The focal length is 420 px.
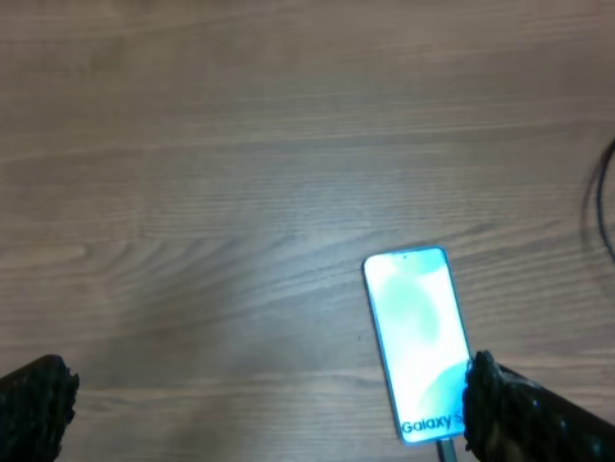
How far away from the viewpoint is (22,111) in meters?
0.371

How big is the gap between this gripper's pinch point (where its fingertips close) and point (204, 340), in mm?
275

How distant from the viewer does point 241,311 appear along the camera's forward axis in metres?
0.360

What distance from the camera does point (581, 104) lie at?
1.465ft

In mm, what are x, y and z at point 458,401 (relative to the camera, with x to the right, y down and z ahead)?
(126, 143, 360)

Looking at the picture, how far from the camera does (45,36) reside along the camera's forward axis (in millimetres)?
389

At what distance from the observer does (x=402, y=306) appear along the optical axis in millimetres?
371

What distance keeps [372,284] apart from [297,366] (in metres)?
0.096

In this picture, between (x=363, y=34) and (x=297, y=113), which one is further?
(x=363, y=34)

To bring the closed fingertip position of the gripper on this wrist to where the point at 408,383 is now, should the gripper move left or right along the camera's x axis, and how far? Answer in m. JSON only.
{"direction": "right", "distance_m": 0.093}

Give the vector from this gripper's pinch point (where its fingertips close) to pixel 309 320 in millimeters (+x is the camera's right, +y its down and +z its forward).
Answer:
(10, 44, 271)

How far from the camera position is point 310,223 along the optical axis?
38.4cm

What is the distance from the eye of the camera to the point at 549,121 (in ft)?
1.435

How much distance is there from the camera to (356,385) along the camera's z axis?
0.360 m

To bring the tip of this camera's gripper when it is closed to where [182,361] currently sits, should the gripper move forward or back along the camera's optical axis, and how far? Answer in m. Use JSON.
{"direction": "forward", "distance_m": 0.250}

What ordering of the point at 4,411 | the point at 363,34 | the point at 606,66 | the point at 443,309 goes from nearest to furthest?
the point at 4,411, the point at 443,309, the point at 363,34, the point at 606,66

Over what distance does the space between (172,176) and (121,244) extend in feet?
0.252

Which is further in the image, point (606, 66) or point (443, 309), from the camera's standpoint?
point (606, 66)

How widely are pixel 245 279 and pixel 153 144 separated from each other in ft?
0.503

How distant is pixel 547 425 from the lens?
0.073 meters

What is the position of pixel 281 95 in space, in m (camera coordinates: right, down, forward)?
(-0.026, -0.132, 0.406)

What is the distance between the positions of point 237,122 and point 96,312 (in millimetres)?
214

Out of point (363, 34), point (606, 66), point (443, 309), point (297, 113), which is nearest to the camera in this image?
point (443, 309)

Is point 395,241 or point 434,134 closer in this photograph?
point 395,241

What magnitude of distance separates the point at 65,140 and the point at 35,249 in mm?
105

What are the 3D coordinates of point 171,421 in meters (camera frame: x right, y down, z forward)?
(-0.113, 0.157, 0.334)

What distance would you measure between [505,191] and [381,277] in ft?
0.504
